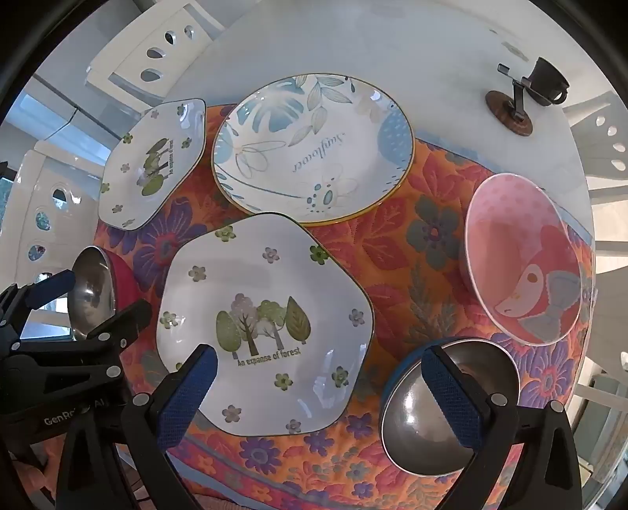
> is there a round blue-leaf plate here
yes
> Give a pixel on the blue-sided steel bowl, and its distance along the optical axis in cm.
431,423, 15.9 centimeters
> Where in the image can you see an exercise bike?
not in this picture
